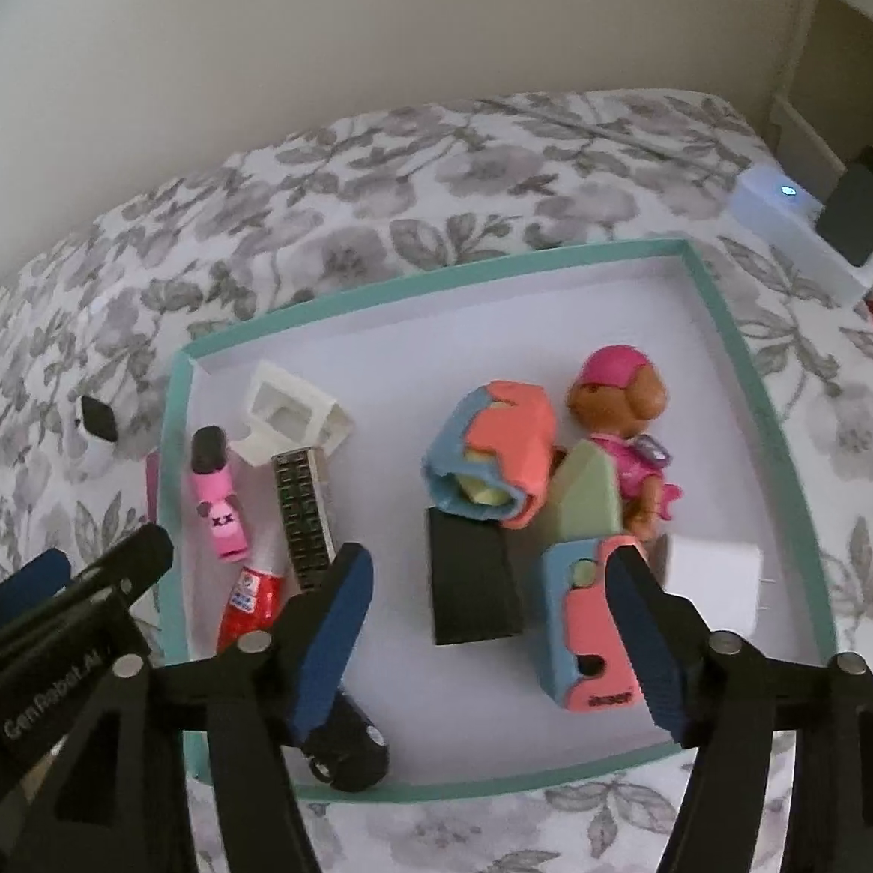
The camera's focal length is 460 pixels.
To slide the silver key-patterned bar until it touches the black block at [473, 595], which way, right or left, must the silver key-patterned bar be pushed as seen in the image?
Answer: right
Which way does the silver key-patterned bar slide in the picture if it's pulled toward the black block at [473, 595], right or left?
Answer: right
